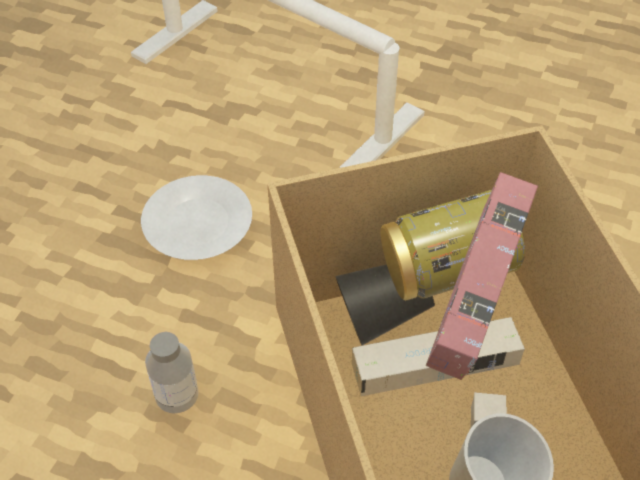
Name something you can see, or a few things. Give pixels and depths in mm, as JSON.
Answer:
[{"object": "jar", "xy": [435, 246], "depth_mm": 908}, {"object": "cup", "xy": [377, 302], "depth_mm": 979}]

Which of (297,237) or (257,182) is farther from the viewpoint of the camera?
(257,182)

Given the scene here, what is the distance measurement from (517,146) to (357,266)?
22.8 centimetres

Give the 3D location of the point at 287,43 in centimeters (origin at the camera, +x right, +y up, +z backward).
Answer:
(-5.0, 30.1, -140.1)

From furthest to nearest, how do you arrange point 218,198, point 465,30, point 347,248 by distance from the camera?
point 465,30
point 218,198
point 347,248

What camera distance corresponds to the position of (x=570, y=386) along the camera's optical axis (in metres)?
1.020

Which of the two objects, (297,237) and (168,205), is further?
(168,205)

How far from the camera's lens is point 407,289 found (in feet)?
3.018

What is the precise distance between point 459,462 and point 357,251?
27.0 cm

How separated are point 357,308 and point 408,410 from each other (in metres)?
0.130

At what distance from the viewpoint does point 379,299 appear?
0.980 m

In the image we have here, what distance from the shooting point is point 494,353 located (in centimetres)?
100.6

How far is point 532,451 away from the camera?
0.902 m

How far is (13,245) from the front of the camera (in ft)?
3.785

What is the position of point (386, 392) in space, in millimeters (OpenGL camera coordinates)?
(74, -169, -1016)

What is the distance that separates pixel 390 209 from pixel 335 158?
26.7cm

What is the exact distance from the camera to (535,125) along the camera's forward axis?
4.219 ft

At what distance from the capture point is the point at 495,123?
1.289 meters
